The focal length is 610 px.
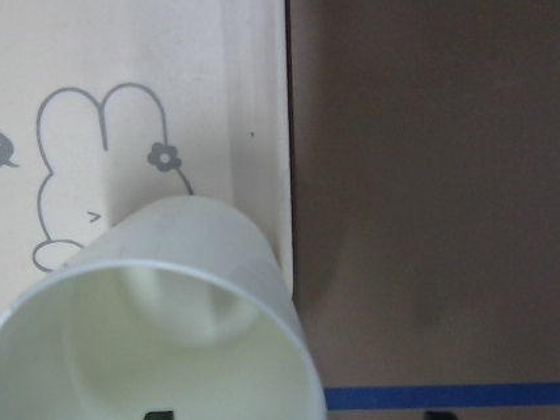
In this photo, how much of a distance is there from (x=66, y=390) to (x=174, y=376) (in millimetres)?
39

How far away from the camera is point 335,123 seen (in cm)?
19.7

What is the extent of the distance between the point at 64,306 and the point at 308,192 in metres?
0.085

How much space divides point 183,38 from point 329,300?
0.102m

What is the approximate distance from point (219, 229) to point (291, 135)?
47 mm

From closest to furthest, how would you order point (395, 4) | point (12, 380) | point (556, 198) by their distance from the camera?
point (12, 380) < point (395, 4) < point (556, 198)

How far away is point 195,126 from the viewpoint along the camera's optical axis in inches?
7.66

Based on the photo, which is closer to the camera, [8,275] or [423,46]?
[423,46]

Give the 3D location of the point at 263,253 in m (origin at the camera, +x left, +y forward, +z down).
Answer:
(0.005, 0.181, 0.013)

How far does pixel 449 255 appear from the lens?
0.696 ft

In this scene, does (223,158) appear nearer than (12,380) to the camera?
No

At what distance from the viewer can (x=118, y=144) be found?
0.644 ft

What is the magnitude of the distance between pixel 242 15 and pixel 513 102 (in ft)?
0.295

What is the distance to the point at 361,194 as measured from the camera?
20.5 cm

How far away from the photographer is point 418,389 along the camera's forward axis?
228 mm

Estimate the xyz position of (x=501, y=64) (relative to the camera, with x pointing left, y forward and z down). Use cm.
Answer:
(-6.9, 19.2, -4.5)

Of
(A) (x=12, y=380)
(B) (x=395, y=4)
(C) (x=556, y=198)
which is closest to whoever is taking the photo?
(A) (x=12, y=380)

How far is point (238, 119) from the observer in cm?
19.3

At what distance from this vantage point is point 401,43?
18.9 centimetres

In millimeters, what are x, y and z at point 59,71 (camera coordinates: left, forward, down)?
(69, 188, -44)

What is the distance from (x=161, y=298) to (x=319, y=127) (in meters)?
0.080

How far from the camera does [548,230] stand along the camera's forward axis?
21.0cm

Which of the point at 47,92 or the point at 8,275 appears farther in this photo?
the point at 8,275
